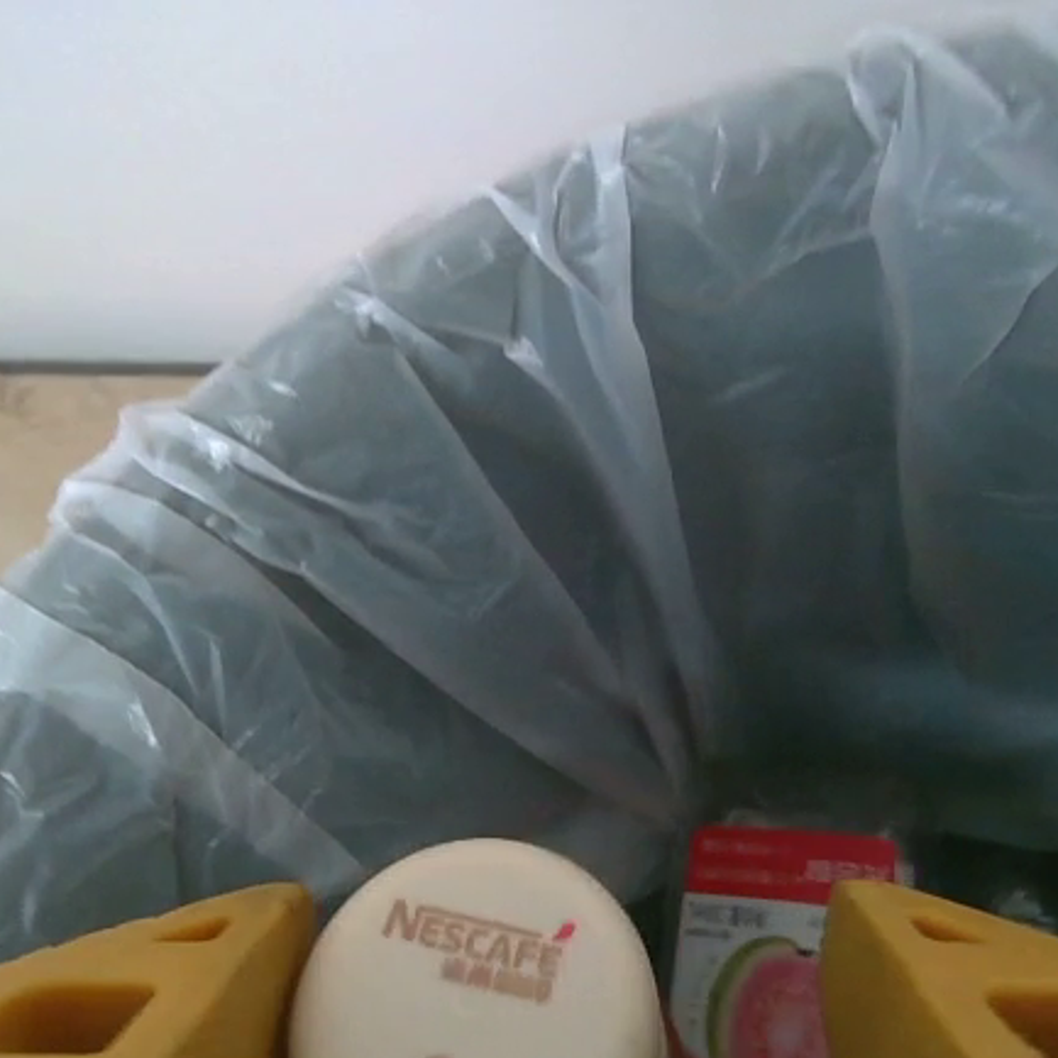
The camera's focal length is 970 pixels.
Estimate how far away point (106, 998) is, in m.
0.071
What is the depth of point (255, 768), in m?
0.128
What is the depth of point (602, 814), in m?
0.229
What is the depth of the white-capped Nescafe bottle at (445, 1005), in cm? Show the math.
Actual span ≈ 3.0 cm
Edges: (294, 1005), (658, 1005)
Span in the image = 658 − 294 = 364 px
Distance = focal length × actual span ÷ span in the image = 970 × 3.0 ÷ 364 = 8.0 cm
